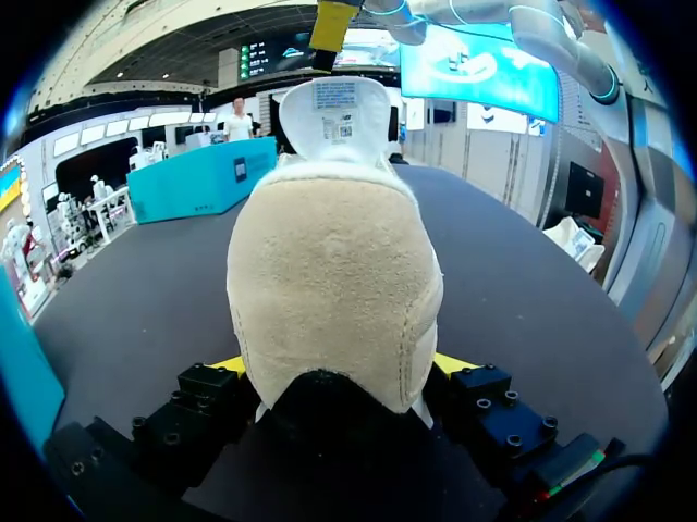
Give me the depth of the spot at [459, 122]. 394.3 cm
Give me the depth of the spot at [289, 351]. 6.3 cm
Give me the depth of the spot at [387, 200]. 6.1 cm
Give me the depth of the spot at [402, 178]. 63.4 cm
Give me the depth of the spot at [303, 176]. 6.0 cm
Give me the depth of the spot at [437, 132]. 490.7 cm
